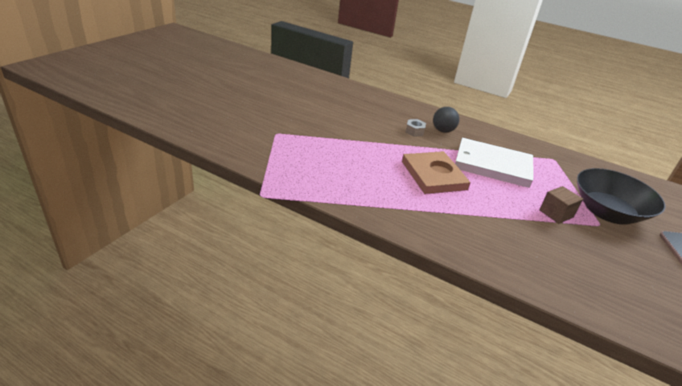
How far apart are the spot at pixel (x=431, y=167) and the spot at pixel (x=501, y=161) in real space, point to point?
about 6 inches
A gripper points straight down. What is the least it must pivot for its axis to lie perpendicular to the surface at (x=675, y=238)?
about 0 degrees
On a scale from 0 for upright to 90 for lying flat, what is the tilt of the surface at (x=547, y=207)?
about 0 degrees
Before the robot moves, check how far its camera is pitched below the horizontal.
about 36 degrees
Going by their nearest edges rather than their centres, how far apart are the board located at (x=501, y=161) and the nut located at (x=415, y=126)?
about 3 inches
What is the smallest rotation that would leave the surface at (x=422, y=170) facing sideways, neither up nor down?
about 90 degrees
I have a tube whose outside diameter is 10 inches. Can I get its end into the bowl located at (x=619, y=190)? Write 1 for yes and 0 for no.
0
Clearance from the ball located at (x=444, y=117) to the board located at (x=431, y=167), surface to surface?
about 4 inches
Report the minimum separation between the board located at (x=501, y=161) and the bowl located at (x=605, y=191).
about 3 inches
